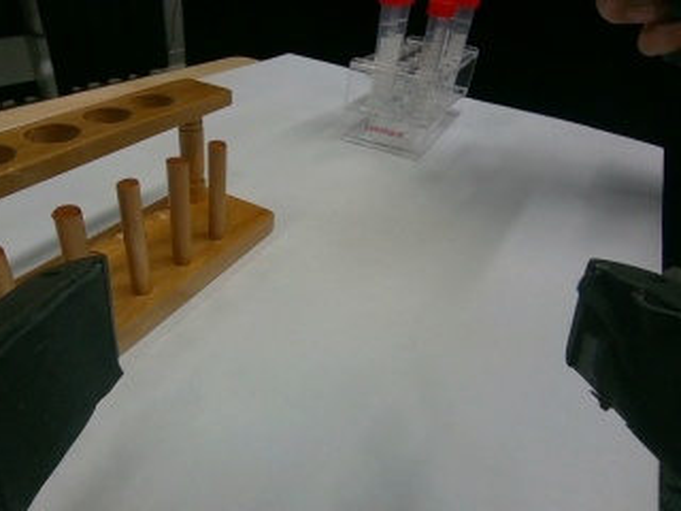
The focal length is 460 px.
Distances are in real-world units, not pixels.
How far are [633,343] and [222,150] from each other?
19.9 cm

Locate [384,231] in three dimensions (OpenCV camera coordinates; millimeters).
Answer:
(29, -17, 321)

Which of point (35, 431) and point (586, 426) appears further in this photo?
point (586, 426)

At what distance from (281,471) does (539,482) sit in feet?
0.324

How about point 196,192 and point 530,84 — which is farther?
point 530,84

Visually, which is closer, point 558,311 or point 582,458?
point 582,458

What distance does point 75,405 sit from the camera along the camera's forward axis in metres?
0.067

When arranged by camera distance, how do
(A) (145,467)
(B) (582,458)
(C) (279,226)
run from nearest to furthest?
(A) (145,467) → (B) (582,458) → (C) (279,226)

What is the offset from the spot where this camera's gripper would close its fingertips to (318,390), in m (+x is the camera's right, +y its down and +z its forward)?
(-0.009, 0.052, 0.090)

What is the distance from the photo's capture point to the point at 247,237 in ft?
0.901

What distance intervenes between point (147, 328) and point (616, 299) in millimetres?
194

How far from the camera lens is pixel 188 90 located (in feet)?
0.826

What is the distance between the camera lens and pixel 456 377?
0.725ft

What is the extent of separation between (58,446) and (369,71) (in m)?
0.425

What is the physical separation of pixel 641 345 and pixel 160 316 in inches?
7.80

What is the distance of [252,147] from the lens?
1.336 ft

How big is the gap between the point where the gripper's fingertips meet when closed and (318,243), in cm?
18.5

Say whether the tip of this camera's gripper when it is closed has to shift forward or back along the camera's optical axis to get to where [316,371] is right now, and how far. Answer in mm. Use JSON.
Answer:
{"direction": "forward", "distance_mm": 99}

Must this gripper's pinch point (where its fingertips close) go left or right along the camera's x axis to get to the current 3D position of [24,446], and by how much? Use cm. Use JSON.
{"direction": "left", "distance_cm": 4.0}

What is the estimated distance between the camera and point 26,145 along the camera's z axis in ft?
0.568

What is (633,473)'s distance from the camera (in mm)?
192

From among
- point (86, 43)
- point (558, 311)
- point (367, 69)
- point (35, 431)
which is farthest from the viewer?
point (86, 43)

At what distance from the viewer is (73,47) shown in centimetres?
206.1

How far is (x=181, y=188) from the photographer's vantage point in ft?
0.695

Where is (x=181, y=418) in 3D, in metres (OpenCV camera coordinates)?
(-0.065, 0.066, 0.182)

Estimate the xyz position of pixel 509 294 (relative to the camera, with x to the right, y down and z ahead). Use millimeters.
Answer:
(98, 23, 280)

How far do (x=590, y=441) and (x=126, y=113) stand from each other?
0.838 feet
